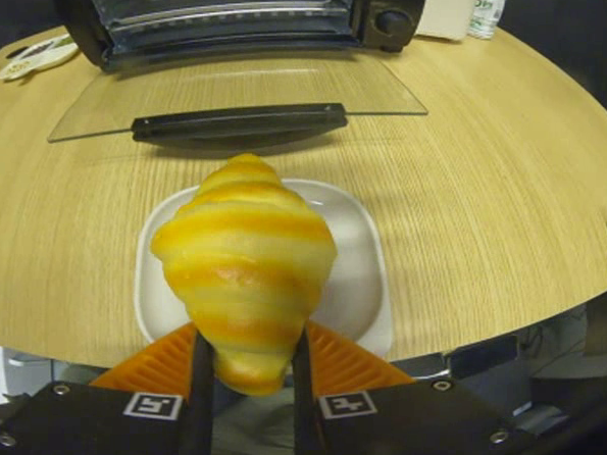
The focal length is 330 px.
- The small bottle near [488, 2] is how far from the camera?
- ~0.351m
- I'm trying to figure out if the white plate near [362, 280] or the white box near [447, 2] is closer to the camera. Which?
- The white plate
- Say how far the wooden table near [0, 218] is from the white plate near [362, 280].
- ~0.294m
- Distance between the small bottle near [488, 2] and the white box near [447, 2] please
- ~0.132m
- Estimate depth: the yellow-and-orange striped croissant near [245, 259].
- ~0.104m
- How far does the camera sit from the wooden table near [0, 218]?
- ~0.198m
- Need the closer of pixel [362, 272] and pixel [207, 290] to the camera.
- Pixel [207, 290]
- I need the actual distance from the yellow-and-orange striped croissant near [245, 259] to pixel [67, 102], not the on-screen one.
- ~0.324m
